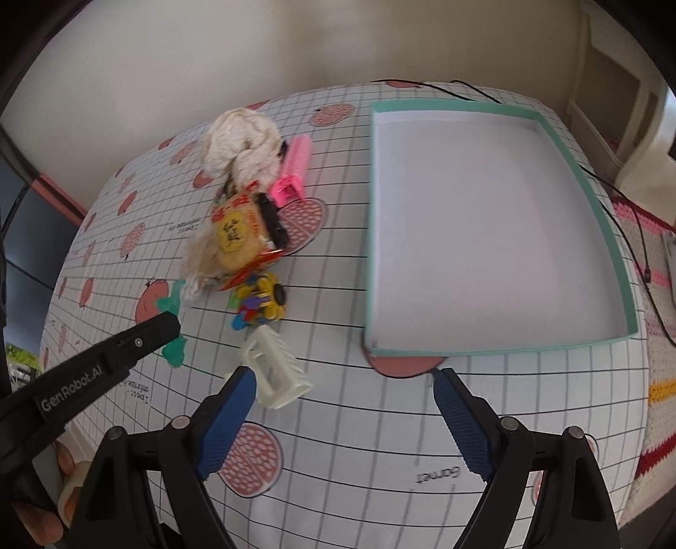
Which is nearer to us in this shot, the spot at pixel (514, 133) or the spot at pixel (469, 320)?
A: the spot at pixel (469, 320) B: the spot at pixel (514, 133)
A
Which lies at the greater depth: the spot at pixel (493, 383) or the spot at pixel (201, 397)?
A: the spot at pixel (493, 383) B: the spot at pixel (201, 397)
B
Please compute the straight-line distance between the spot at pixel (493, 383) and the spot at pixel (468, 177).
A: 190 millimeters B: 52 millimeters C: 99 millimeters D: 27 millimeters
A
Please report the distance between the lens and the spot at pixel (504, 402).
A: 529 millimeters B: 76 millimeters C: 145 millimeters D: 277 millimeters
C
